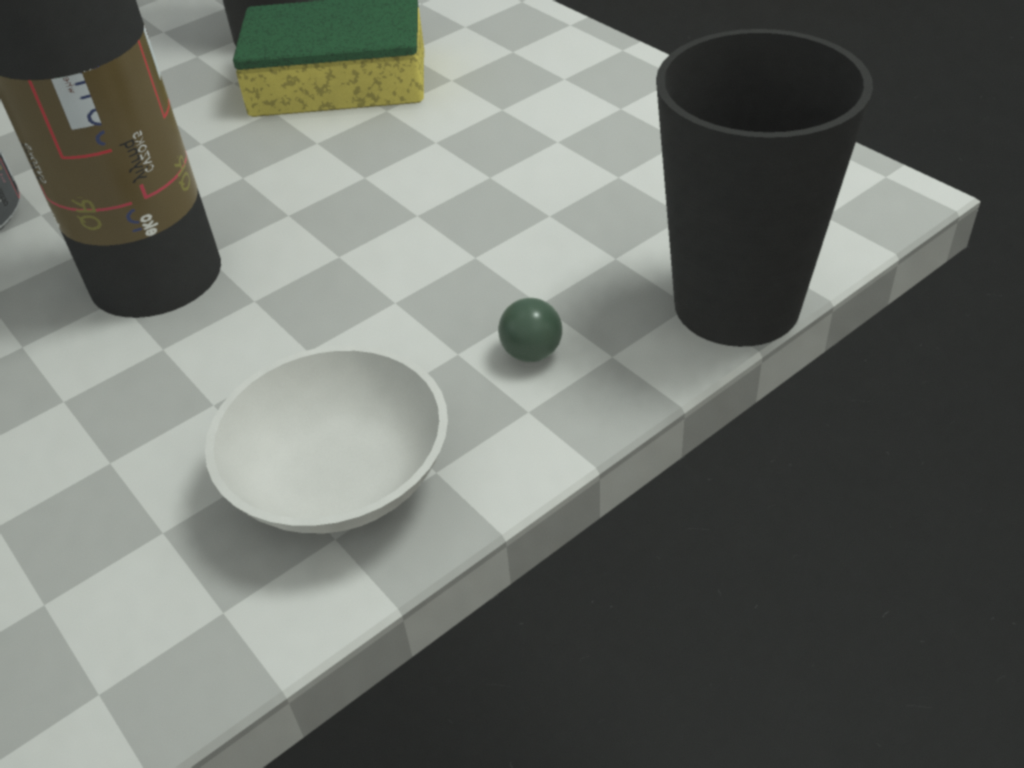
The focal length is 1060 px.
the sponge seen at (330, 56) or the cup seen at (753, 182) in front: The cup
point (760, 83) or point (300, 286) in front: Point (760, 83)
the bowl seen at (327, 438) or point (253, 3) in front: The bowl seen at (327, 438)
